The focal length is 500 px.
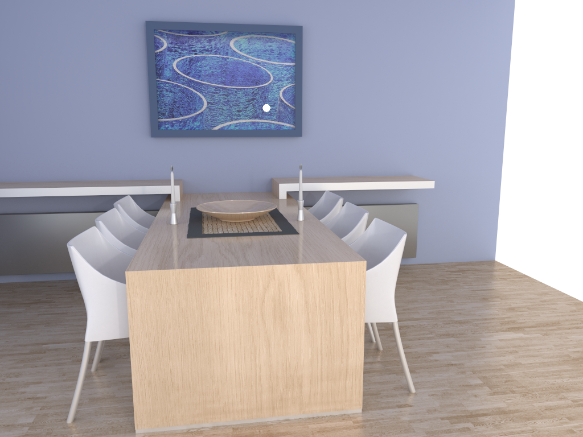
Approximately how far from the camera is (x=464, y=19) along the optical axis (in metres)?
4.43

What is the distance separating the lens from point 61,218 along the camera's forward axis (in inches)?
162

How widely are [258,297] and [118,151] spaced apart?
2564 millimetres

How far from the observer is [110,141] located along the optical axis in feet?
13.6

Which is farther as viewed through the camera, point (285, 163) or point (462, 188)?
point (462, 188)

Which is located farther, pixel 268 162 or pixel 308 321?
pixel 268 162

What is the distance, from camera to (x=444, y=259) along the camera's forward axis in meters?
4.82

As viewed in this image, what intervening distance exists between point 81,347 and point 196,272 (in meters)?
1.37

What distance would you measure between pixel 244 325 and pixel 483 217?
3.38 m

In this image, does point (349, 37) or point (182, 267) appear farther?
point (349, 37)

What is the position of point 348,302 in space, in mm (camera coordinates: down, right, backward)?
(366, 247, -2200)

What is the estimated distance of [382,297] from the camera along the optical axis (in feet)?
7.85

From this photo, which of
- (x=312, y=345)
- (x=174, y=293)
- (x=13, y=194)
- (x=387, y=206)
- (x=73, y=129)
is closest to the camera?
(x=174, y=293)

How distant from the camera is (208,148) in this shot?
4277 mm

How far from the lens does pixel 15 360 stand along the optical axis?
2.82m

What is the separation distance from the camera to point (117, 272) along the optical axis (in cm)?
261

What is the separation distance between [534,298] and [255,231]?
2371 mm

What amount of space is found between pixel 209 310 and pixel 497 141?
3.60 meters

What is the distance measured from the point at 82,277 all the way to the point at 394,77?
10.7 feet

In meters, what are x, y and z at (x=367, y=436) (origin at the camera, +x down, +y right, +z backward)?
(0.92, 0.32, -2.13)

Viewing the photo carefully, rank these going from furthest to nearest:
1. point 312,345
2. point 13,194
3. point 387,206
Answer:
point 387,206 → point 13,194 → point 312,345

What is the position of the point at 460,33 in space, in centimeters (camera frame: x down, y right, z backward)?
(-163, 149, -445)

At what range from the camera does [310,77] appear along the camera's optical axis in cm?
431
